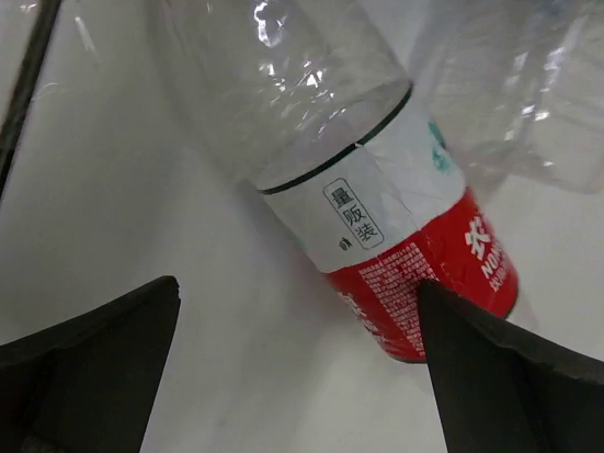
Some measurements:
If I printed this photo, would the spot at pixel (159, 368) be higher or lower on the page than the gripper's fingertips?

lower

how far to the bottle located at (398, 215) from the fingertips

~43 mm

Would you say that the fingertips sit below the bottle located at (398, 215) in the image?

yes

